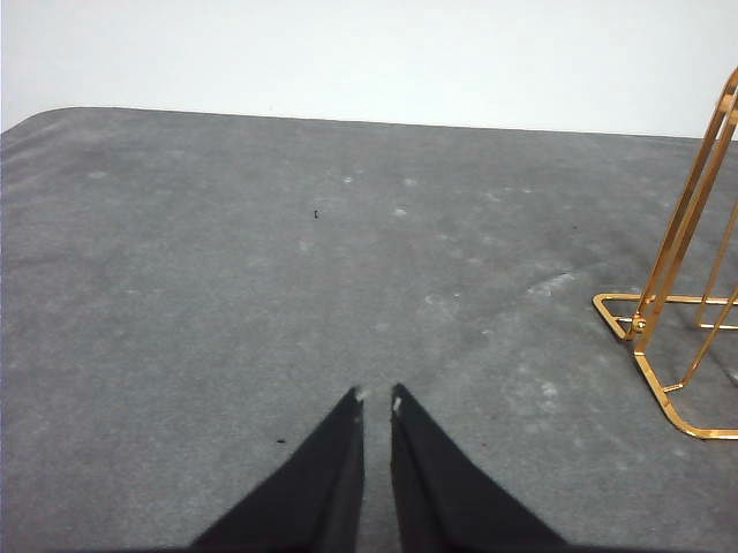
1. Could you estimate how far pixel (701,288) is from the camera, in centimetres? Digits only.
40.5
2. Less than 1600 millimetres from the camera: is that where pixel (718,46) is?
yes
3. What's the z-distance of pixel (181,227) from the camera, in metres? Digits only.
0.431
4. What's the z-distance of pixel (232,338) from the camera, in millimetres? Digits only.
320
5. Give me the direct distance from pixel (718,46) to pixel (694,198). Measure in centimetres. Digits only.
54.9
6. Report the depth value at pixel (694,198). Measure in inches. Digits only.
11.0
